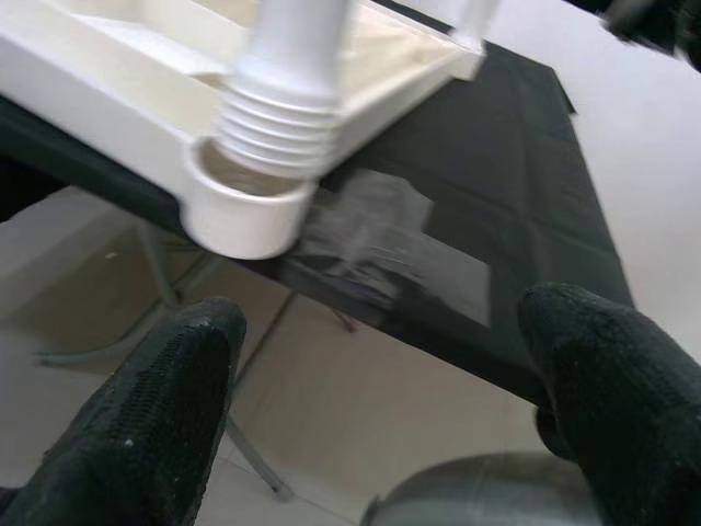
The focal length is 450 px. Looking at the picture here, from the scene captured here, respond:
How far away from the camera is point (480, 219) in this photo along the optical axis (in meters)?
0.340

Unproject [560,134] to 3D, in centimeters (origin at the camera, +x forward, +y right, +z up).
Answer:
(55.4, 25.1, 15.6)

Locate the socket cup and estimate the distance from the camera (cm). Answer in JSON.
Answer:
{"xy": [242, 207], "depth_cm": 20.9}

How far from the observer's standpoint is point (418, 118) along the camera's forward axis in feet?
1.457

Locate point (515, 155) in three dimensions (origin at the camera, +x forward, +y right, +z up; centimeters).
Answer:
(45.4, 16.0, 10.7)

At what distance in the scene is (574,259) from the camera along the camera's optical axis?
1.126ft

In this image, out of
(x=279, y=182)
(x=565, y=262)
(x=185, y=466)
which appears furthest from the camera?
(x=565, y=262)

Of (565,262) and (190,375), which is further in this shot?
(565,262)

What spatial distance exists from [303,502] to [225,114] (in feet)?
2.619

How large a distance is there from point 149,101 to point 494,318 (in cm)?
22.2

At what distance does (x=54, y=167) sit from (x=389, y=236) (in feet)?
0.648

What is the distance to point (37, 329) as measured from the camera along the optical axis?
0.846 metres

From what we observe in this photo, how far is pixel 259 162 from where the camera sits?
0.623ft

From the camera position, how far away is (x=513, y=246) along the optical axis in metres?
0.327

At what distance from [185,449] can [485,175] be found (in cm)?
37.2

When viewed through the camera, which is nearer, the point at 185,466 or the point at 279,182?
the point at 185,466

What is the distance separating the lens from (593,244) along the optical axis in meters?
0.367

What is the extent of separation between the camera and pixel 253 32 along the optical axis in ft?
0.577
